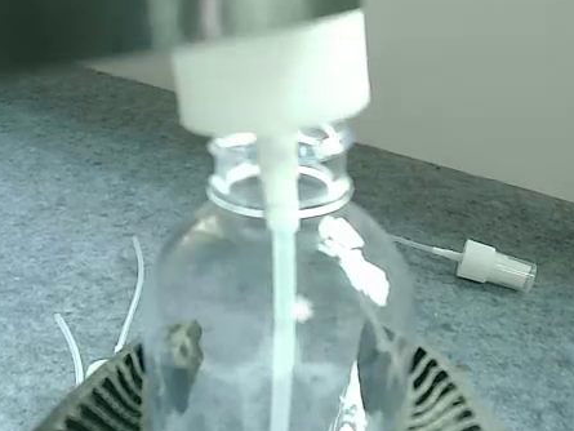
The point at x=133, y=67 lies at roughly 599mm from the camera.
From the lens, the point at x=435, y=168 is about 475mm away.
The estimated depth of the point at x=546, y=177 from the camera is 447mm.
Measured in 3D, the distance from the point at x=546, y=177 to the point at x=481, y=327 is 180mm.
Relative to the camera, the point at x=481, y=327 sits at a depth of 320mm.
